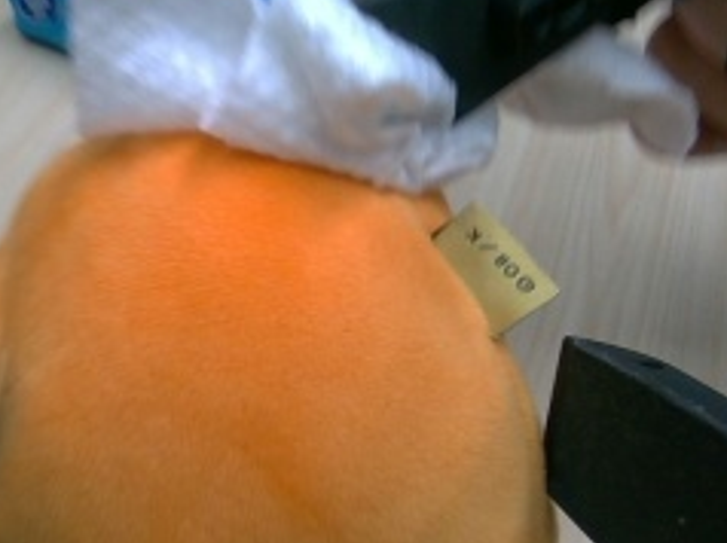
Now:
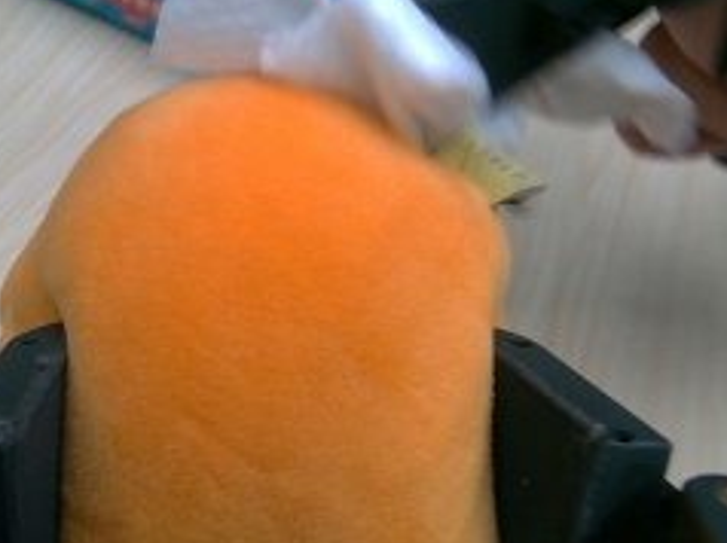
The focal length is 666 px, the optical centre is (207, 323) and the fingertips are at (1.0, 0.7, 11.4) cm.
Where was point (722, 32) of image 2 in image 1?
out of view
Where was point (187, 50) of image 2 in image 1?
[113, 104]
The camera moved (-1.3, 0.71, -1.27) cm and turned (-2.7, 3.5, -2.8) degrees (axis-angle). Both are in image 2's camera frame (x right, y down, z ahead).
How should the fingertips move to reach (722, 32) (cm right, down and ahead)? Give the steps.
Same point in image 1: out of view, so can't triangulate
Estimated depth: about 12.8 cm
Right of the camera = (x - centre x) * depth / focal length = (722 - 207) * 12.8 / 666 = 9.9 cm
Down from the camera = (y - centre y) * depth / focal length = (32 - 323) * 12.8 / 666 = -5.6 cm
Offset = (right, down, depth) - fingertips = (9.9, -5.6, 12.8) - (1.0, 0.7, 11.4) = (8.9, -6.3, 1.4) cm
Between the fingers? no
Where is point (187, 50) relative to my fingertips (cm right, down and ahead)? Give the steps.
Same point in image 1: (113, 104)
Lens distortion: small
With the camera's turn undone = (113, 104) rotated by (2.7, -3.5, 2.8) degrees = (81, 61)
Disparity in x = 81 - 187 = -106 px
Pixels from centre = 81 - 207 = -126 px
Depth = (focal length * move right - pixels from centre * move ahead) / disparity = (666 * (-1.3) - (-126) * (-1.27)) / (-106) = (-865.8 - 160.02) / (-106) = -1025.82 / (-106) = 9.7 cm
Right of the camera = (x - centre x) * depth / focal length = (187 - 207) * 9.7 / 666 = -0.3 cm
Down from the camera = (y - centre y) * depth / focal length = (50 - 323) * 9.7 / 666 = -4.0 cm
Offset = (right, down, depth) - fingertips = (-0.3, -4.0, 9.7) - (1.0, 0.7, 11.4) = (-1.3, -4.7, -1.7) cm
Between the fingers? no
